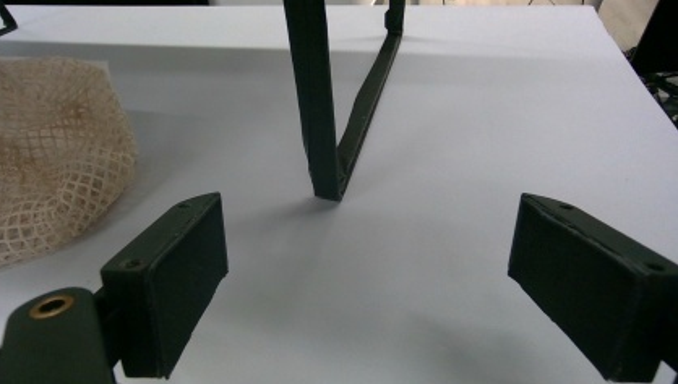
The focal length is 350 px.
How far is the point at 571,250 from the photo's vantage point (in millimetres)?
76

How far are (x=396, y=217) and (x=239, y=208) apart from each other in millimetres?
76

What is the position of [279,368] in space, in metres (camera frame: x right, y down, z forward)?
(-0.020, 0.060, 0.119)

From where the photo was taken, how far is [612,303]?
0.219ft

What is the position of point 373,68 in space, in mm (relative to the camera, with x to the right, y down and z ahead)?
(26, -91, 259)

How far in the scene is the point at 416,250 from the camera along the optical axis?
0.148 meters

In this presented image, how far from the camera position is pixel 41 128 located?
0.170 meters

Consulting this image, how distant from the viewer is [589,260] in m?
0.071

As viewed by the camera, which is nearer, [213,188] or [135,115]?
[213,188]

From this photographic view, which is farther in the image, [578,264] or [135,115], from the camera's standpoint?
[135,115]

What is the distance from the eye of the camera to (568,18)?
300 millimetres

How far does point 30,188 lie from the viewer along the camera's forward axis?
0.158 meters

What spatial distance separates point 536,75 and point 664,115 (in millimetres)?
74

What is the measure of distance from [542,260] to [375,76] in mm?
192

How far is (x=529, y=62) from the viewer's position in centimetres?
25.4

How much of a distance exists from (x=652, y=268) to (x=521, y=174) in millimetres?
121
